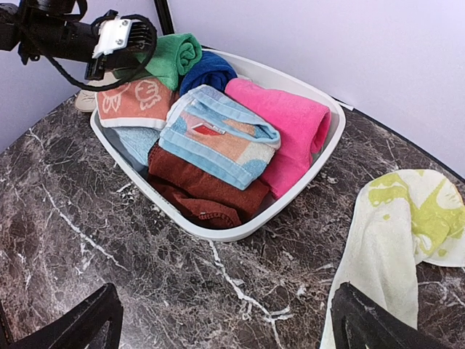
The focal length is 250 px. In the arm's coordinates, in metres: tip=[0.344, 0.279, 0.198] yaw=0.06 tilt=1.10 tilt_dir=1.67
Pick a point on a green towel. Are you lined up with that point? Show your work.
Green towel: pixel (178, 51)
Spot straight below the gripper: (242, 324)
Gap right in the picture: about -0.065 m
Gap up in the picture: about 0.298 m
Picture right, in the arm's axes = (cos(yaw), sin(yaw)) = (cos(0.06), sin(0.06)) = (0.998, 0.060)
Picture up, in the arm's axes = (-sin(yaw), cos(yaw)) = (-0.060, 0.998)
Move = gap right * picture right + gap up * picture up = -0.065 * (0.998, 0.060) + 0.298 * (-0.060, 0.998) = (-0.083, 0.294) m
Goal = tip + move = (0.344, 0.279) + (-0.083, 0.294) = (0.261, 0.573) m
Length of the move = sqrt((-0.083)^2 + 0.294^2) = 0.305 m
Lined up (within 0.02 m)? 0.305 >= 0.02, so no
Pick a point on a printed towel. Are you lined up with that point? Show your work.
Printed towel: pixel (211, 131)
Spot straight below the gripper: (242, 324)
Gap right in the picture: about -0.024 m
Gap up in the picture: about 0.195 m
Picture right, in the arm's axes = (cos(yaw), sin(yaw)) = (cos(0.06), sin(0.06)) = (0.998, 0.060)
Picture up, in the arm's axes = (-sin(yaw), cos(yaw)) = (-0.060, 0.998)
Move = gap right * picture right + gap up * picture up = -0.024 * (0.998, 0.060) + 0.195 * (-0.060, 0.998) = (-0.036, 0.193) m
Goal = tip + move = (0.344, 0.279) + (-0.036, 0.193) = (0.308, 0.472) m
Length of the move = sqrt((-0.036)^2 + 0.193^2) = 0.196 m
Lined up (within 0.02 m)? 0.196 >= 0.02, so no
